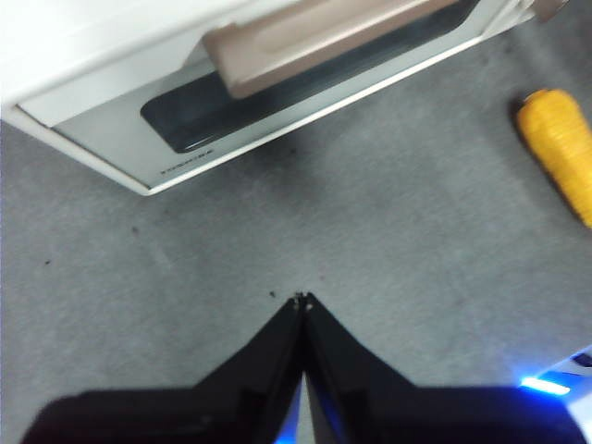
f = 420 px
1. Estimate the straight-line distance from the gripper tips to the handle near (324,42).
11.2 centimetres
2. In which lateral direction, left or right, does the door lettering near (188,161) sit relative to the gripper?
Left
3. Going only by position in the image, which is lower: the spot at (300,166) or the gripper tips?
The gripper tips
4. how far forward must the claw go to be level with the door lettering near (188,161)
18.4 centimetres
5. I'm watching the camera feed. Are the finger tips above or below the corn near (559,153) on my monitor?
Below
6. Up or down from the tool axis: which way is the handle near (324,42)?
Up
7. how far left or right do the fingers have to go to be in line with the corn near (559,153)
Right 20.7 centimetres
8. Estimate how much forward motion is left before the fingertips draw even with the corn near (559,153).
23.7 centimetres
